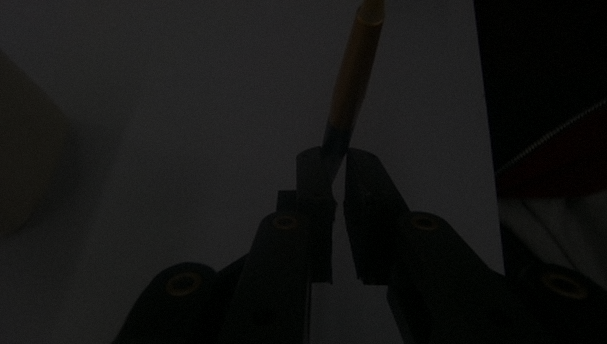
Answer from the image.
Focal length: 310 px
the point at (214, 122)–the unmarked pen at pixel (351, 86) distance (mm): 142
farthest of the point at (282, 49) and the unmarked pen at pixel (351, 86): point at (282, 49)
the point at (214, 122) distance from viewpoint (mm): 211
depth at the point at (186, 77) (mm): 218
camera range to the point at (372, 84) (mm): 245
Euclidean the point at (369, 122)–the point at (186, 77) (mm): 135
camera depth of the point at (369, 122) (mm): 234
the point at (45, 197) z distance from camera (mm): 178
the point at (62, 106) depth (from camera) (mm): 196
